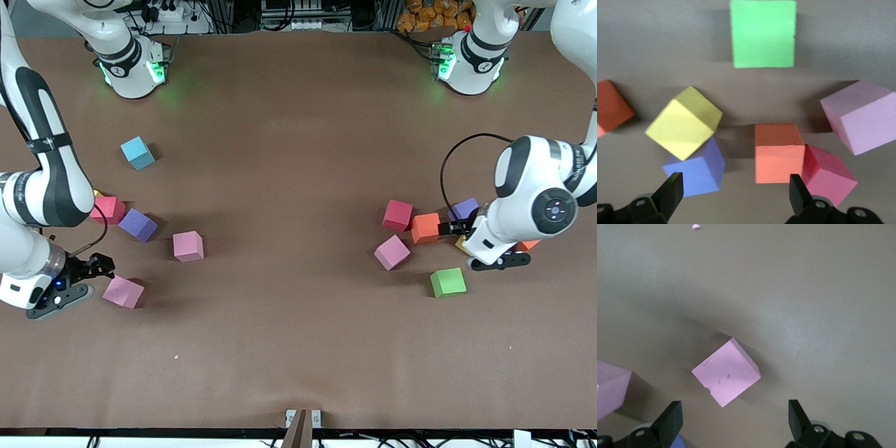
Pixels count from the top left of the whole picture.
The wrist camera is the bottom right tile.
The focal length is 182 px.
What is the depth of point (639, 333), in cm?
28.0
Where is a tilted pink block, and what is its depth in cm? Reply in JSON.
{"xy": [726, 372], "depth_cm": 21.5}
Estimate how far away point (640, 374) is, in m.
0.29
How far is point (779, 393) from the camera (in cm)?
27.9
